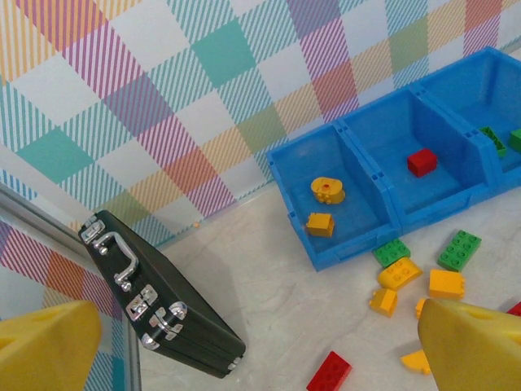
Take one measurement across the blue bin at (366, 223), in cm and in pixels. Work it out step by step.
Real span ≈ 24.6 cm
Edge pixels: (310, 133), (359, 253)
Span in the image = √((359 - 310)² + (253 - 133)²) = 130 px
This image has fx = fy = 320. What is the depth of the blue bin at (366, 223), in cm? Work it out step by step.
Depth = focal length × real span / span in the image = 320 × 24.6 / 130 = 60.6 cm
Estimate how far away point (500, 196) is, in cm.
52.2
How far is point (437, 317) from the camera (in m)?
0.09
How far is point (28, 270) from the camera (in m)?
0.56
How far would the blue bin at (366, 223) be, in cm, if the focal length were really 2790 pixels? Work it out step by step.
Depth = focal length × real span / span in the image = 2790 × 24.6 / 130 = 528.0 cm
